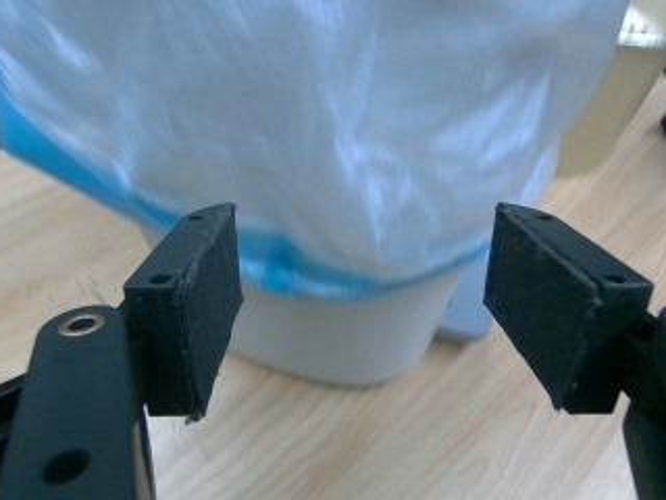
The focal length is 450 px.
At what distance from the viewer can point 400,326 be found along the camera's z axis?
0.751 feet

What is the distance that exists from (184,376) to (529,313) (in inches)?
2.70

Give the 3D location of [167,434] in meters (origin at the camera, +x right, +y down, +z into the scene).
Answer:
(-0.095, 0.106, 0.258)

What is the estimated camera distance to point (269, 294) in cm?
22.2

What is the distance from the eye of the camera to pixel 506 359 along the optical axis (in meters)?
0.29

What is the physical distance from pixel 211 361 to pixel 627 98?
1.289 ft

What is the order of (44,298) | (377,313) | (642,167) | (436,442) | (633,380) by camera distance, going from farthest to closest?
(642,167) → (44,298) → (436,442) → (377,313) → (633,380)

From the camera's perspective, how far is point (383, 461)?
0.827ft

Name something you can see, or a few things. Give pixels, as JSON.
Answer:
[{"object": "blue-edged plastic liner", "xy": [309, 136]}]

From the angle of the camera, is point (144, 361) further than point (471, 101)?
No

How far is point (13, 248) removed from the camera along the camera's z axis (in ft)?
1.14

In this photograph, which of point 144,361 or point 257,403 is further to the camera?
point 257,403

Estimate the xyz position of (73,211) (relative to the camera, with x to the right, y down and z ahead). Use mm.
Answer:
(-215, -32, 373)

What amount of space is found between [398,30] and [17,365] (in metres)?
0.30

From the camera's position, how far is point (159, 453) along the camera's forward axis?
0.25 metres

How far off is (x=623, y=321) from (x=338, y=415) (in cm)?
21.6

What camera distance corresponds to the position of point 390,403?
0.27 metres

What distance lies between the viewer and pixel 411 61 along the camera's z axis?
0.389ft
